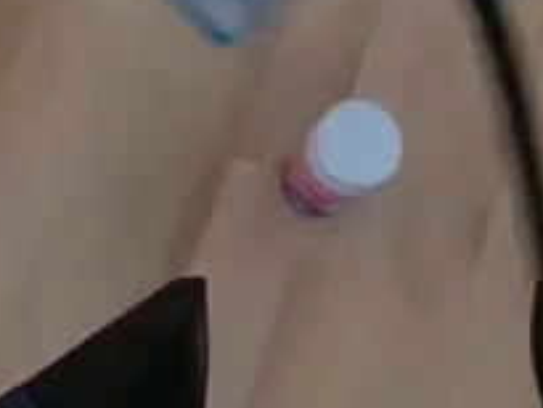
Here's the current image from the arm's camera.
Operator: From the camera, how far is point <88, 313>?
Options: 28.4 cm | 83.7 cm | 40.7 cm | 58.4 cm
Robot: 40.7 cm
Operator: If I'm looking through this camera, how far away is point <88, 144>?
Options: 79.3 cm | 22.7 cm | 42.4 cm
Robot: 42.4 cm
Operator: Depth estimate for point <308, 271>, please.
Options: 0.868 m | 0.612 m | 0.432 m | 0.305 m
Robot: 0.432 m
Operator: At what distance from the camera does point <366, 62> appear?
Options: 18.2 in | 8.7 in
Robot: 18.2 in
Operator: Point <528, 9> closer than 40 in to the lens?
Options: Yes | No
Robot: Yes
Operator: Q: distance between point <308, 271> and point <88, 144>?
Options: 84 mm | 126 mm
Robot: 126 mm
